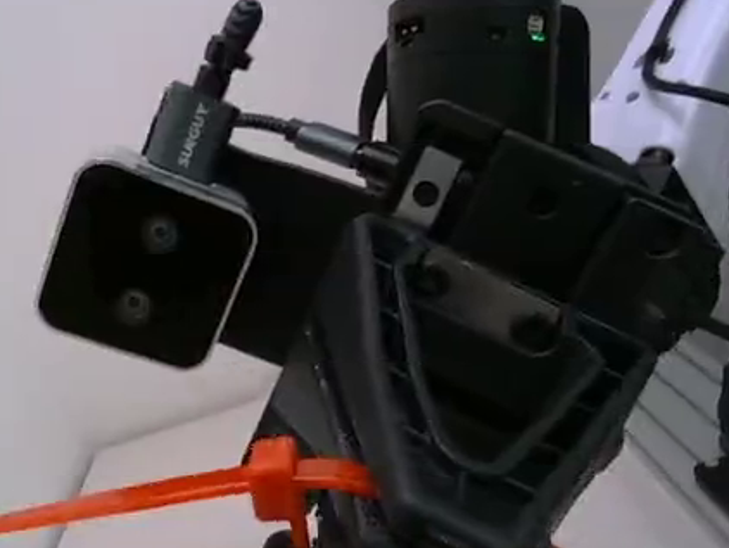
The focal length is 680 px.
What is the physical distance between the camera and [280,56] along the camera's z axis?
2.907 ft

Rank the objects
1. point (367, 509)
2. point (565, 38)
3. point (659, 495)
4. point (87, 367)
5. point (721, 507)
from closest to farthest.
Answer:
point (367, 509) < point (565, 38) < point (721, 507) < point (659, 495) < point (87, 367)

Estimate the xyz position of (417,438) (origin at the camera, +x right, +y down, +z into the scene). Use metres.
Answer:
(0.007, 0.021, 0.085)

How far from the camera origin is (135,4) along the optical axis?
0.84 m

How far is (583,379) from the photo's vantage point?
11.4cm

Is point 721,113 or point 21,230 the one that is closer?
point 721,113

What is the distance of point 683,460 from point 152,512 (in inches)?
23.61

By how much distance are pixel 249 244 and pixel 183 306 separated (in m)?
0.02

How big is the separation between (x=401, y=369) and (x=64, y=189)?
0.91 metres

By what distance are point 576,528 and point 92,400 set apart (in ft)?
2.37

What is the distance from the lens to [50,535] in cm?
81.5

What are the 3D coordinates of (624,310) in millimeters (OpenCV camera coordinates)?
(51, 7, 139)

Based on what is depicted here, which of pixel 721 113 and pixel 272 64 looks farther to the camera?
pixel 272 64

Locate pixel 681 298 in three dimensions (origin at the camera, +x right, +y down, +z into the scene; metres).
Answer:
(0.061, 0.005, 0.136)

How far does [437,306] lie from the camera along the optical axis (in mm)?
133

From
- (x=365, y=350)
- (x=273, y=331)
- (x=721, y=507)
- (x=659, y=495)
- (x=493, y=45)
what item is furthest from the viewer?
(x=659, y=495)

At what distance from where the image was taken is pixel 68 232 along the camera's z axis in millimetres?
141

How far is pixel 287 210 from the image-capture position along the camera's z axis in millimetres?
162

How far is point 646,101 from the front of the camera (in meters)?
0.30

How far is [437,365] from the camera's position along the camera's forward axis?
0.429ft

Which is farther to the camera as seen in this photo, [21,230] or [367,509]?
[21,230]

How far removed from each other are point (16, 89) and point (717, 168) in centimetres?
84.5

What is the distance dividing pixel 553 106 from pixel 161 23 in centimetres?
74.8
